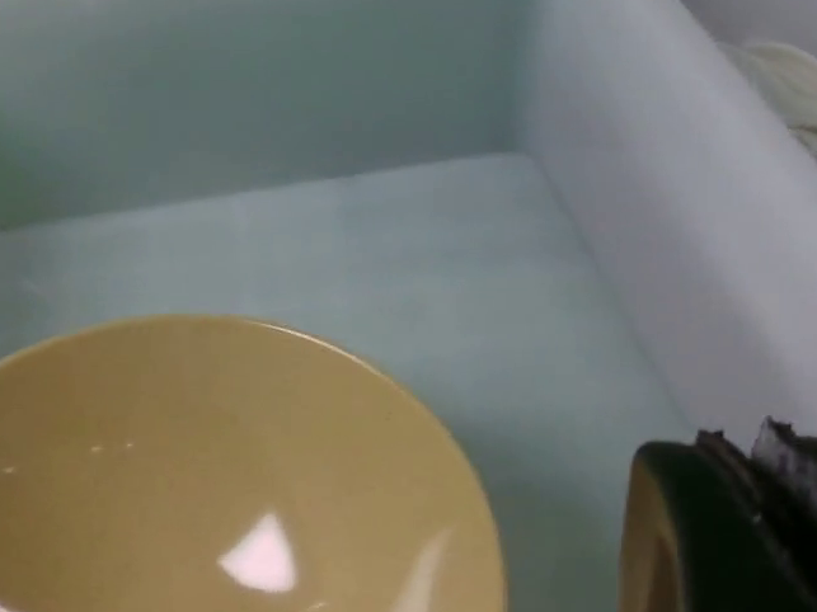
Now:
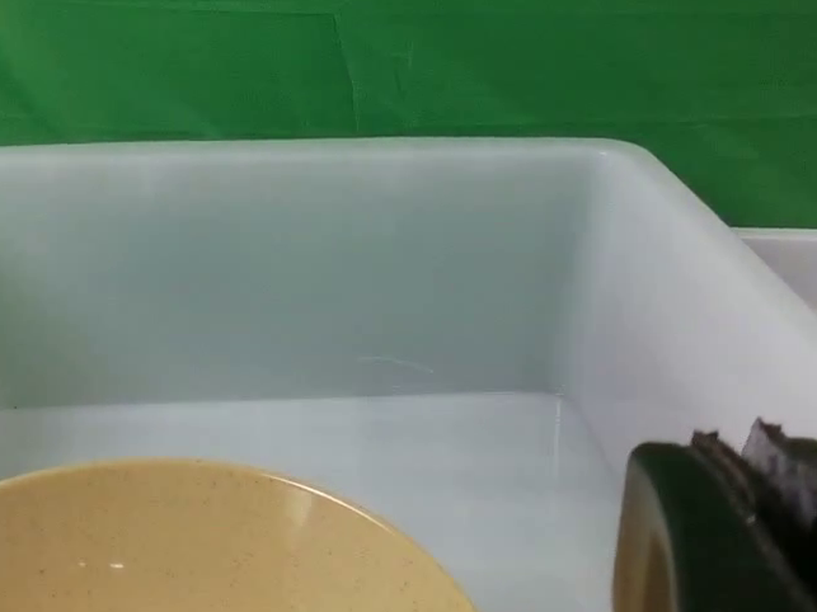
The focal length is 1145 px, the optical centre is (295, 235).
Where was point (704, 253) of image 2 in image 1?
[654, 31]
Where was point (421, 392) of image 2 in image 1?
[387, 166]
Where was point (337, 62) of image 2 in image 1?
out of view
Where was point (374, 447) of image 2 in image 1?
[346, 229]
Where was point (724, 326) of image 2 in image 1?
[669, 110]
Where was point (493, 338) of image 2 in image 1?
[453, 107]
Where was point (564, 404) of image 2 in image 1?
[526, 162]
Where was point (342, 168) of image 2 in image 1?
out of view
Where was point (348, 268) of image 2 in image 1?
[303, 59]
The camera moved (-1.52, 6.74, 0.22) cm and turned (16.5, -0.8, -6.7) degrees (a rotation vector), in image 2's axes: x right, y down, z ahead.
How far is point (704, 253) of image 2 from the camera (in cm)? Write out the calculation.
Match in image 1: (654, 31)
Lens distortion: small
With the camera's turn undone = (654, 31) rotated by (-16.5, 0.8, 6.7) degrees = (672, 407)
Shift in y = 407 − 253 = 154 px
Pixels from centre = 407 − 235 = 172 px
Depth = (focal length × move down − pixels from centre × move ahead) ÷ shift = (1145 × 6.74 − 172 × 0.22) ÷ 154 = (7717.3 − 37.84) ÷ 154 = 7679.46 ÷ 154 = 49.9 cm
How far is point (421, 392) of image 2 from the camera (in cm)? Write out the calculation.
Match in image 1: (387, 166)
Lens distortion: small
With the camera's turn undone = (387, 166) rotated by (-16.5, 0.8, 6.7) degrees = (394, 512)
Shift in y = 512 − 392 = 120 px
Pixels from centre = 512 − 235 = 277 px
Depth = (focal length × move down − pixels from centre × move ahead) ÷ shift = (1145 × 6.74 − 277 × 0.22) ÷ 120 = (7717.3 − 60.94) ÷ 120 = 7656.36 ÷ 120 = 63.8 cm
